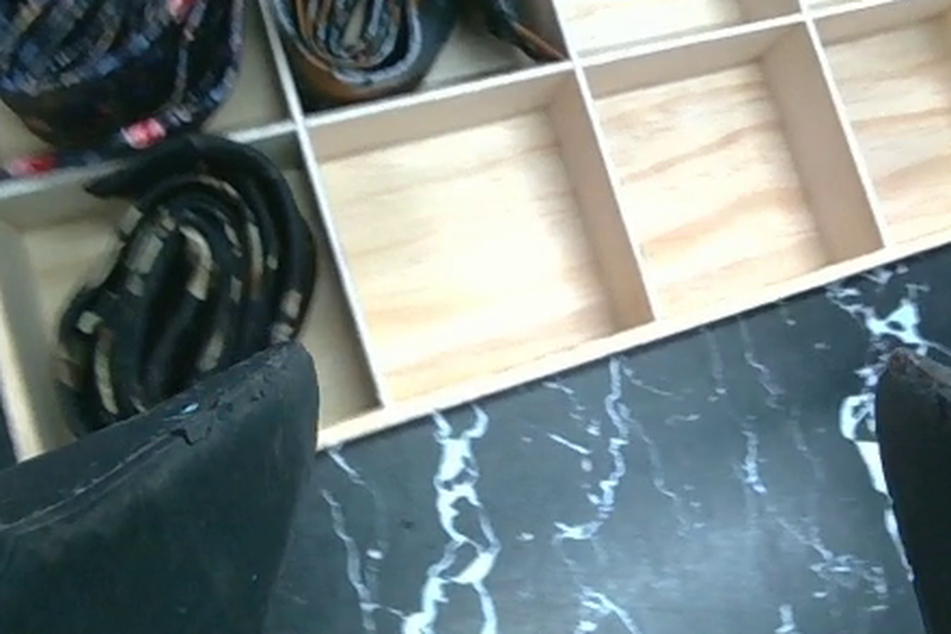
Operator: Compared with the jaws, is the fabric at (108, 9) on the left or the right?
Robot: left
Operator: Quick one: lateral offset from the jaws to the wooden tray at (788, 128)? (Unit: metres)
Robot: 0.087 metres to the right
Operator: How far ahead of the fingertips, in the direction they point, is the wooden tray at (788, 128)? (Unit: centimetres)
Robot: 24.6 centimetres
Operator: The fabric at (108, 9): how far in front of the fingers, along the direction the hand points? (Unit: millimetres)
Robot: 192 millimetres
